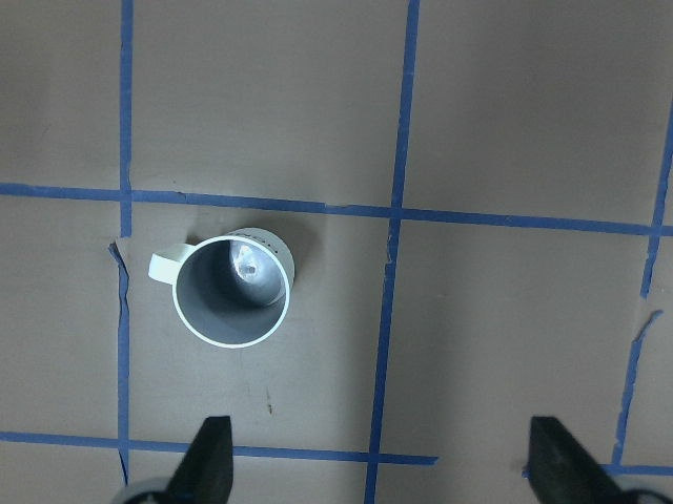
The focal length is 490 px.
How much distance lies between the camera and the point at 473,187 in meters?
0.44

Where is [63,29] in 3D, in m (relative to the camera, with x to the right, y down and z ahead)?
(-0.231, -0.189, 0.408)

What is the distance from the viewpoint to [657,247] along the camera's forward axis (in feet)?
1.47

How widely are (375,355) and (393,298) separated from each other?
2.24 inches

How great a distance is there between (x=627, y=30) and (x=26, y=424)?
0.65 m

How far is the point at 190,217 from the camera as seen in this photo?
1.426 feet

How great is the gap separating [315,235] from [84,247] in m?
0.21

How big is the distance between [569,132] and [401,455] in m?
0.34

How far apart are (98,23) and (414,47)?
10.52 inches

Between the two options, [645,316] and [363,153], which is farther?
[645,316]

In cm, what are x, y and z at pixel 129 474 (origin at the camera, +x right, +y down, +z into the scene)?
(-20.2, 21.3, 46.9)

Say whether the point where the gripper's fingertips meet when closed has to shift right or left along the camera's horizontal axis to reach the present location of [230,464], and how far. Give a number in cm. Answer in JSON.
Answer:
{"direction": "left", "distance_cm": 4.5}

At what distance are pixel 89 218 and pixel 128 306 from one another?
0.09 meters

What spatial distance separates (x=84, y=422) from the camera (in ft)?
1.51

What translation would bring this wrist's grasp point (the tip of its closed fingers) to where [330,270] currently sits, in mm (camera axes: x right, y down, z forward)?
(-20, -43, 284)

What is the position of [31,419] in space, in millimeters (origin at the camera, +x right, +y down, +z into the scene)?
(-291, 157, 459)

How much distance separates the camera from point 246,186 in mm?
432

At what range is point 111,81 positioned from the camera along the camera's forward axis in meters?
0.41

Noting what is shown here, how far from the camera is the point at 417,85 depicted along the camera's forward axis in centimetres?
42.2

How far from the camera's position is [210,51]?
413mm

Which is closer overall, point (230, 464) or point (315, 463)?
point (230, 464)

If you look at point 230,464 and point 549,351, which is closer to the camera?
point 230,464

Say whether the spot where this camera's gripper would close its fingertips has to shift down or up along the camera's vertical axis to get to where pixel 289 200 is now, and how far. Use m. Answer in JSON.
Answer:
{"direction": "up", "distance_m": 0.106}

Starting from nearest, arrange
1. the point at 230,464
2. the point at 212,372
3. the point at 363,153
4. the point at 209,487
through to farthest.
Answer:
the point at 209,487 < the point at 230,464 < the point at 363,153 < the point at 212,372

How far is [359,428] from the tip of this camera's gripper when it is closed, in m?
0.33

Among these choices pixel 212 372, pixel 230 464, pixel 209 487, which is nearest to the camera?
pixel 209 487

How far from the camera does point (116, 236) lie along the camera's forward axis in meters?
0.43
